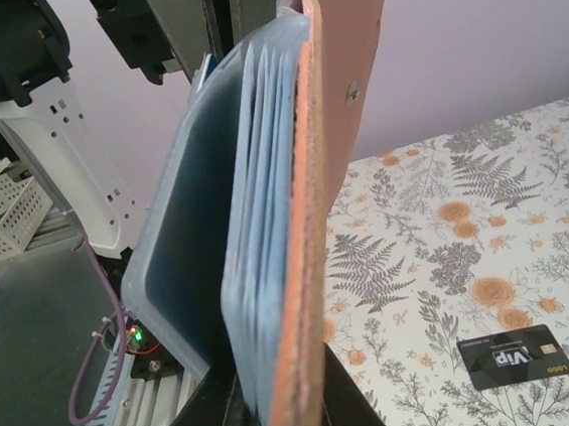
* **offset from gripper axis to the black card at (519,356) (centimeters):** 22.0 to the right / 22.2 down
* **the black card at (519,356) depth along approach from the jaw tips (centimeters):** 23.8
